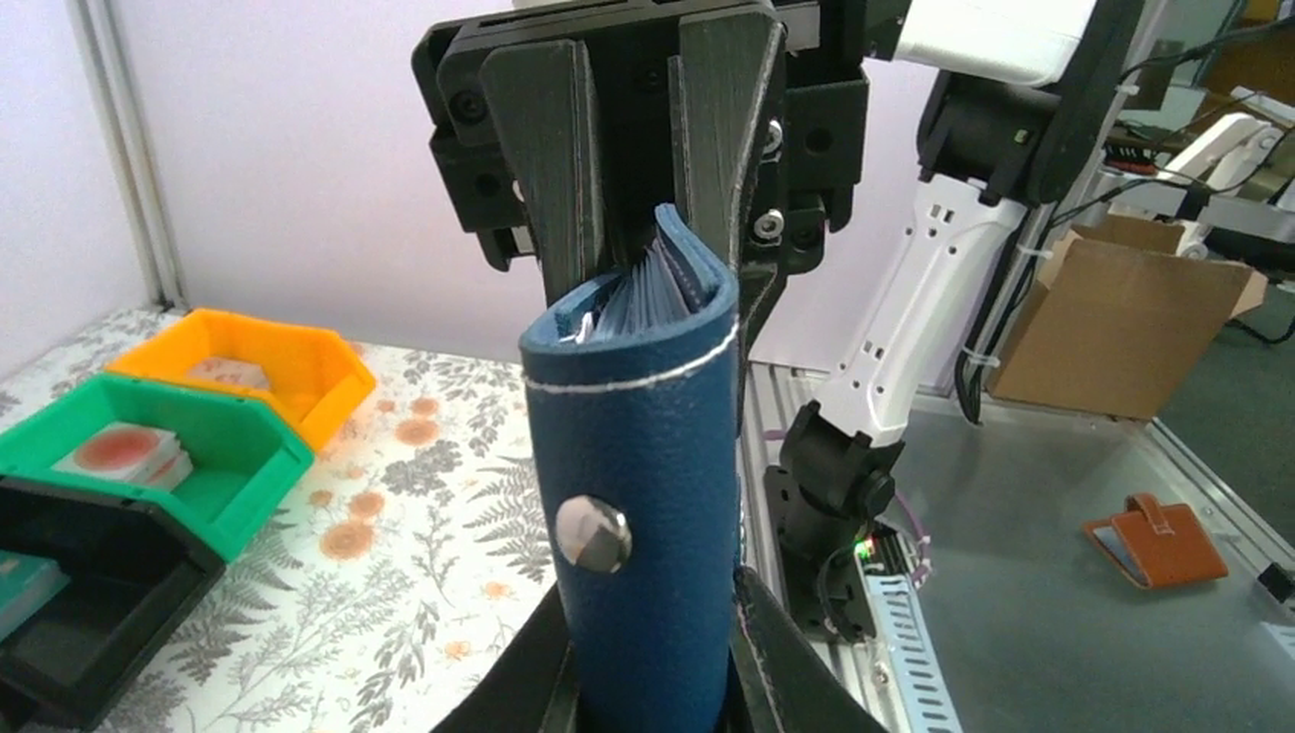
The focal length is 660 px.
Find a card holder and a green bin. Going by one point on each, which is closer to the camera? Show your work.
Card holder: pixel (1153, 541), depth ~ 63.2 cm
Green bin: pixel (249, 454), depth ~ 56.5 cm
Comparison: 56.5 < 63.2
Answer: green bin
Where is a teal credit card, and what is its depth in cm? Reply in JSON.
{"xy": [34, 579], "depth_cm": 44.8}
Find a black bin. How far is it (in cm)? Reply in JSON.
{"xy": [141, 568], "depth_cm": 46.5}
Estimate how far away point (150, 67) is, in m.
0.694
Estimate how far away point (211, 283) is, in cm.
82.3
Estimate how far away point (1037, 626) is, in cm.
56.3
